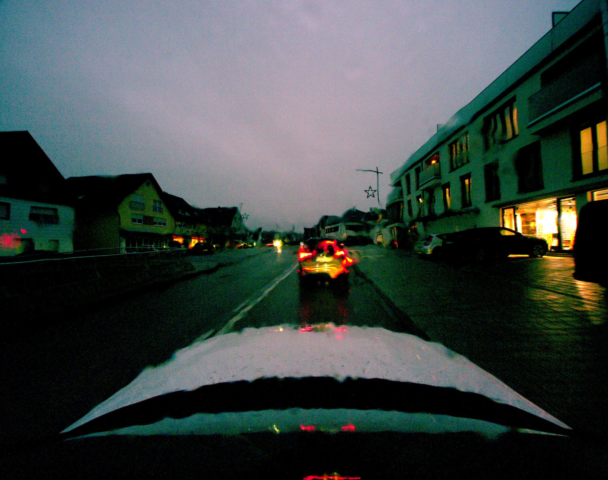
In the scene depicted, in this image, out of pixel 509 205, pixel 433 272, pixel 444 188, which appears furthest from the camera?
pixel 444 188

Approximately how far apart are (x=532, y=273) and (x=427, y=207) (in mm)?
17326

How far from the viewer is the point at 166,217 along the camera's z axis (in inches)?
1549

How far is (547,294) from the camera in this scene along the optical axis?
5.06 meters

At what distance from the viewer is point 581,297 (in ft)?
15.4

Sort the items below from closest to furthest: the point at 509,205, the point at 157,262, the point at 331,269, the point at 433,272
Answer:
the point at 331,269 → the point at 433,272 → the point at 157,262 → the point at 509,205

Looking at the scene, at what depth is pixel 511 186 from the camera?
13105mm

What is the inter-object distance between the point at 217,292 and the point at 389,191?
19.8 metres

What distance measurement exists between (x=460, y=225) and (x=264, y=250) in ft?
79.3

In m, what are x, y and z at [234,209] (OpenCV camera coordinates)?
(-22.79, -8.97, 70.71)

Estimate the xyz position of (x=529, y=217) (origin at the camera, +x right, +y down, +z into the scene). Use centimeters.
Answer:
(1210, -113, 1247)

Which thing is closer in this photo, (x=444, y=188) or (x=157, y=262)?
(x=157, y=262)

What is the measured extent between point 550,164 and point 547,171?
308 mm

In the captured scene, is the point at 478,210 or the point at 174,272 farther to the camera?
the point at 478,210

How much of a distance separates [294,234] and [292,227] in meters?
0.88

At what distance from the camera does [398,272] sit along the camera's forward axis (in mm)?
9488

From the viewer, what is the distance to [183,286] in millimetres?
7984

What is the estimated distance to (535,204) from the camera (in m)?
11.8

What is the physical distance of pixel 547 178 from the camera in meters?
11.1

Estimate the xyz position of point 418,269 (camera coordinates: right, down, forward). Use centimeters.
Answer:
(468, 130, 964)

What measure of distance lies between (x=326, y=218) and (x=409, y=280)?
345 cm

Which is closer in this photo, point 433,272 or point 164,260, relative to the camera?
point 433,272

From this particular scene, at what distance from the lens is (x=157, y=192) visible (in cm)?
3748
